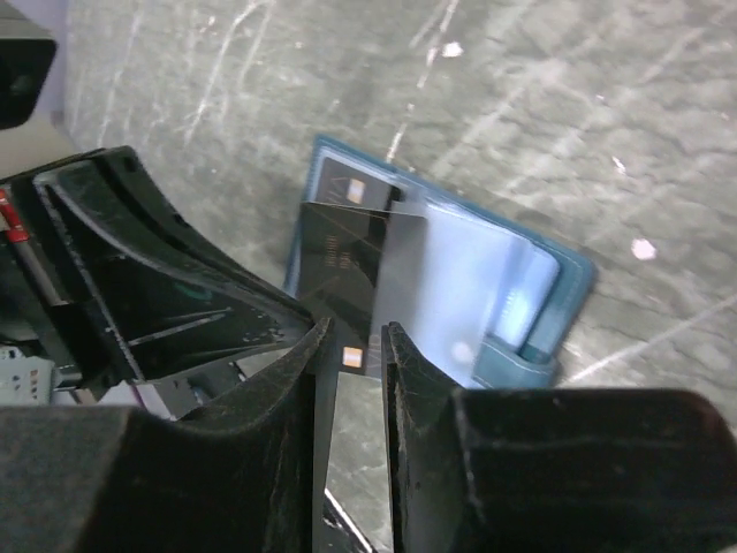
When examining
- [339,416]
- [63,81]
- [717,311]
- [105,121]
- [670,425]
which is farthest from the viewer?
[63,81]

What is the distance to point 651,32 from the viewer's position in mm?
145

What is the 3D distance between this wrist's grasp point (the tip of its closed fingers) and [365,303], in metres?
0.06

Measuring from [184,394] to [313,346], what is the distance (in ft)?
1.10

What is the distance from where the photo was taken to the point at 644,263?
0.505 feet

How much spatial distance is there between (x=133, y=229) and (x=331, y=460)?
181mm

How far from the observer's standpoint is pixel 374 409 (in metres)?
0.25

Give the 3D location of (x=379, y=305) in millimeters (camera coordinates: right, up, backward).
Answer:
(1, -15, -207)

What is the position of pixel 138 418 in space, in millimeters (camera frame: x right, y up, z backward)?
(-18, -11, -33)

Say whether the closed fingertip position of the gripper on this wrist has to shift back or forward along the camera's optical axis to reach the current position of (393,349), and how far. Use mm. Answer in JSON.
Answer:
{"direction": "back", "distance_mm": 35}

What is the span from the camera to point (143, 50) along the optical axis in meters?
0.39

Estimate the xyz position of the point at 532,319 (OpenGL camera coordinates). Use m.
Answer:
(0.059, -0.018, -0.171)

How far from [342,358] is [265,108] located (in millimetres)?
167

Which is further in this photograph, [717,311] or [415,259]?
[415,259]

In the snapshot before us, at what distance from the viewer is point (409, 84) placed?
0.21 m

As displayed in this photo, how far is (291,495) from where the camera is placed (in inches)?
2.67

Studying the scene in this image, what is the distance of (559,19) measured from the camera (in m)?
0.16

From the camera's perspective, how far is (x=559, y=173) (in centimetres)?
16.9

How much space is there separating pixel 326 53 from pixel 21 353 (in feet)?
0.66

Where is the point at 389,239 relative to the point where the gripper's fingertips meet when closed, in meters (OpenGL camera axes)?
(0.009, 0.032, -0.048)

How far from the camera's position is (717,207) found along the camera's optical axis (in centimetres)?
13.9

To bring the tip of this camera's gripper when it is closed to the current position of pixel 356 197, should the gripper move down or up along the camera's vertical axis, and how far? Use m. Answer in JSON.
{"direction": "up", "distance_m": 0.054}

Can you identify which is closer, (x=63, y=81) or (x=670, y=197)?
(x=670, y=197)

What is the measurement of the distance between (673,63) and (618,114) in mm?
20

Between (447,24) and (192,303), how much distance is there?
165 mm

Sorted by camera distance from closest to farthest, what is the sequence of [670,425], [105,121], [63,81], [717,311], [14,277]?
[670,425] < [717,311] < [14,277] < [105,121] < [63,81]

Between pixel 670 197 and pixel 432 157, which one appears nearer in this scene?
pixel 670 197
